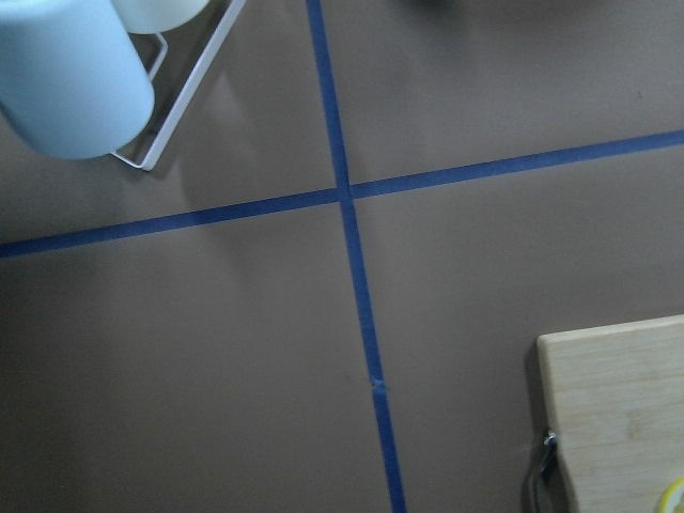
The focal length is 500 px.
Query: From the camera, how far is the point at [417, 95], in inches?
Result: 13.4
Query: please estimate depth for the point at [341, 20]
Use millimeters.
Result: 341
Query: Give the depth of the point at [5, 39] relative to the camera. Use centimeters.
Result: 19.6
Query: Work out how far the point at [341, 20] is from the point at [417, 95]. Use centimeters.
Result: 7.3
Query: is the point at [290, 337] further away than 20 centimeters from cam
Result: yes
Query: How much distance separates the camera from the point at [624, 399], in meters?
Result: 0.322
